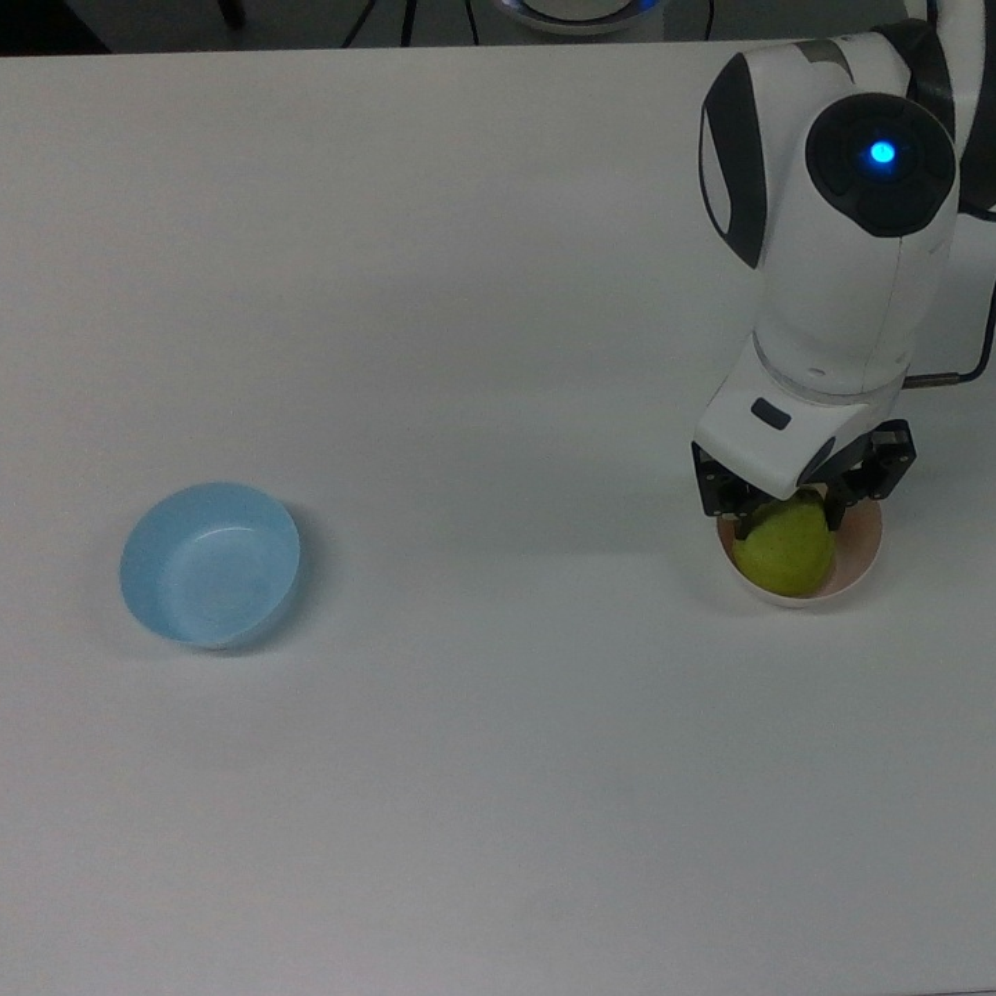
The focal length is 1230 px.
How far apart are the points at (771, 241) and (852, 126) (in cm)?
7.0
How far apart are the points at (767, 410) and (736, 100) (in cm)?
15.7
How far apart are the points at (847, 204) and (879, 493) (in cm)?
30.4
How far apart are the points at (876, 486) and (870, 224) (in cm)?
28.9
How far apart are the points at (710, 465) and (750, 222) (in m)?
0.188
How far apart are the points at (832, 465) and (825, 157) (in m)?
0.220
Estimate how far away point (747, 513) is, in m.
0.814
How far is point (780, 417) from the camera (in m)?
0.649
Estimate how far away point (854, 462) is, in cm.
73.0
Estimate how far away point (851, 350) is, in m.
0.608
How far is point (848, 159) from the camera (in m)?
0.544
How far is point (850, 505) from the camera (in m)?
0.821
